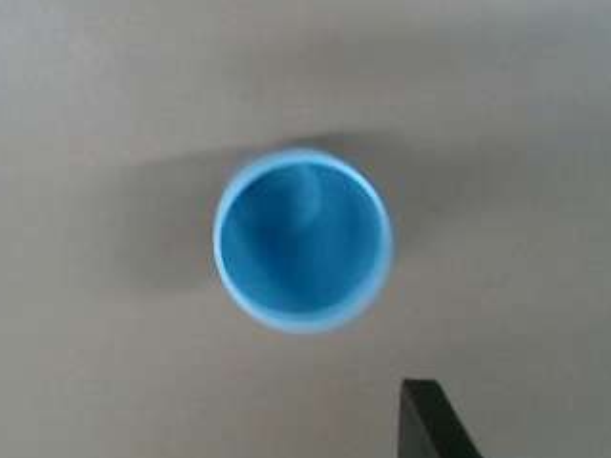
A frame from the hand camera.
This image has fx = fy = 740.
Relative to my fingers, the cup is on my right.
Along the tool axis, the cup sits beyond the tool tip by 10.2 inches.
